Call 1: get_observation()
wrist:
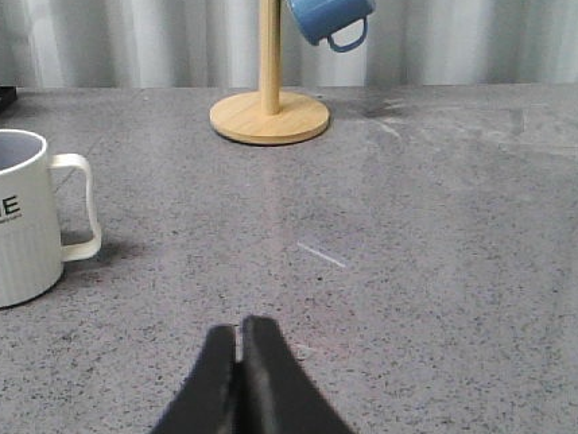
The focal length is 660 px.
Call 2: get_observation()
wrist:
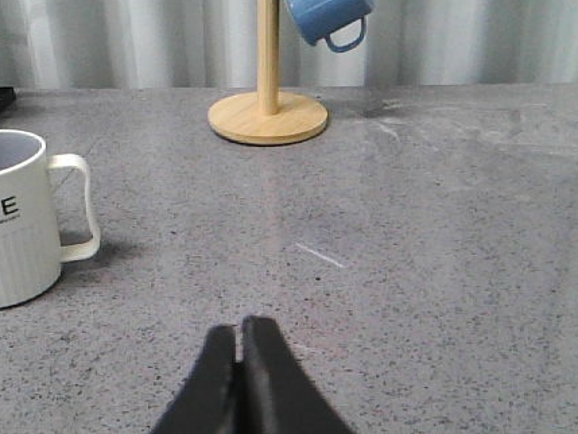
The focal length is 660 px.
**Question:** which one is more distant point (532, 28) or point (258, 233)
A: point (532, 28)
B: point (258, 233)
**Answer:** A

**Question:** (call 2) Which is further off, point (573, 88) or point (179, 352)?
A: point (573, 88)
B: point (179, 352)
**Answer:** A

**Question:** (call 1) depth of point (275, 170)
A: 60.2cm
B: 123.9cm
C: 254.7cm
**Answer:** A

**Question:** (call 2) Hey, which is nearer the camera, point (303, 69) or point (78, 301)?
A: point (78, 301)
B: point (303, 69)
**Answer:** A

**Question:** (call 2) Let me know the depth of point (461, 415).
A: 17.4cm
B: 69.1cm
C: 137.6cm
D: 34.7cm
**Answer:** D

